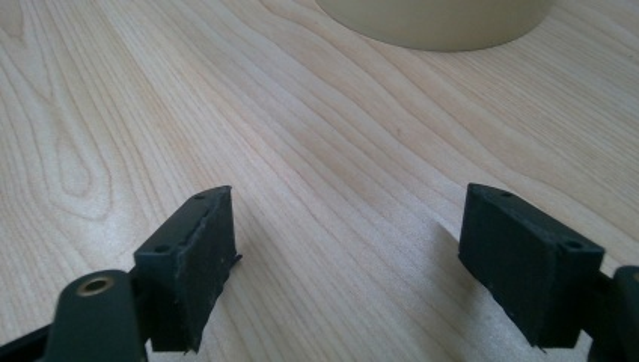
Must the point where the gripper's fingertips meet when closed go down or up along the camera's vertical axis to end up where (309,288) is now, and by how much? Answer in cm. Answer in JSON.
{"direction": "down", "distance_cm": 2.6}

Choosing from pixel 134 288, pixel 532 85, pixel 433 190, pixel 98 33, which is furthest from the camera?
pixel 98 33

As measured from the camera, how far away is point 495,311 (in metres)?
0.095

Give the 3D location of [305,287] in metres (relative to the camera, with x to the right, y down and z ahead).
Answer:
(-0.004, 0.032, 0.099)

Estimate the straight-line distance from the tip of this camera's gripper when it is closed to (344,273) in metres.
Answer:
0.025

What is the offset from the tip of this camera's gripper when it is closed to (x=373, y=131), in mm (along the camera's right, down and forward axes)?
(12, -25, 15)

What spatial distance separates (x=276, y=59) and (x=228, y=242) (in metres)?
0.097

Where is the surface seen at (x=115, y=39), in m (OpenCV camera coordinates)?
(-0.098, -0.068, 0.157)

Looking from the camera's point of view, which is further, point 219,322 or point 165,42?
point 165,42

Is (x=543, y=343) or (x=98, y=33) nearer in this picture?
(x=543, y=343)

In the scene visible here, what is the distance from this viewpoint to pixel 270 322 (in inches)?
3.70

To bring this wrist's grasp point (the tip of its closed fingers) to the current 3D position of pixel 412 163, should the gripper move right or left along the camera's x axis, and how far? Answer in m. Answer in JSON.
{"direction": "right", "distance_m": 0.025}

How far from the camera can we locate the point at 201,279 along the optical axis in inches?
2.56

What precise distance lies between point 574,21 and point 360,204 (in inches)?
5.87

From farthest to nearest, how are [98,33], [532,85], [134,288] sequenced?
[98,33] > [532,85] > [134,288]

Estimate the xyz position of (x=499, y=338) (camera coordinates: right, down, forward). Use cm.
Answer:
(5.1, 4.4, 9.1)

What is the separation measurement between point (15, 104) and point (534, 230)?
0.189 meters

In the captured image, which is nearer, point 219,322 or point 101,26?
point 219,322

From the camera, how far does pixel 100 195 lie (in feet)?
0.377

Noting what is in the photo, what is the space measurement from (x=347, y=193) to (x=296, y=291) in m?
0.037

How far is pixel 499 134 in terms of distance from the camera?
0.414 feet

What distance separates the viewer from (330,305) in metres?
0.096

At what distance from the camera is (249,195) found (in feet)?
0.376

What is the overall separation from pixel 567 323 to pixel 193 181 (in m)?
0.111

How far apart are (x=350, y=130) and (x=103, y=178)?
0.306 feet

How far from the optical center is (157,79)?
0.470ft

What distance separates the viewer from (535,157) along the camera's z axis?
12.1 centimetres
